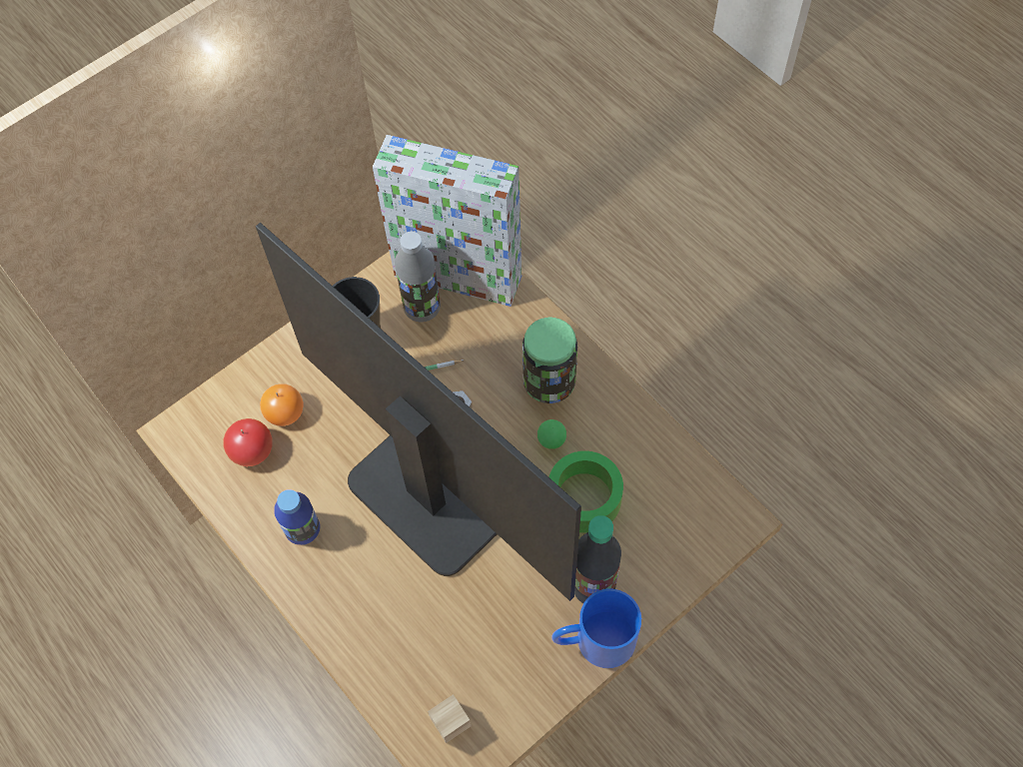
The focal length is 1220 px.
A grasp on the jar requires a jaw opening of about 0.08 m.
